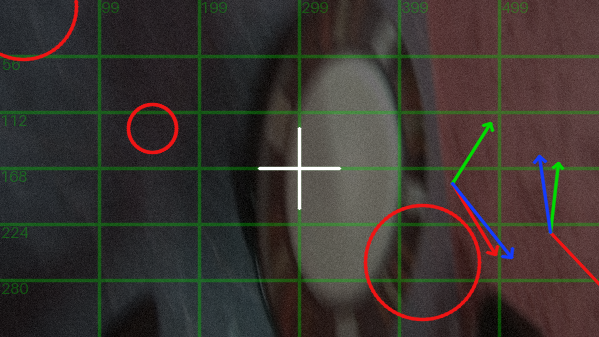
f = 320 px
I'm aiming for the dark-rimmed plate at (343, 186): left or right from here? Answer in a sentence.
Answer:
I'd say right.
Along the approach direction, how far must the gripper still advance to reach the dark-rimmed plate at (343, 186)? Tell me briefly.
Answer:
4.5 in more.
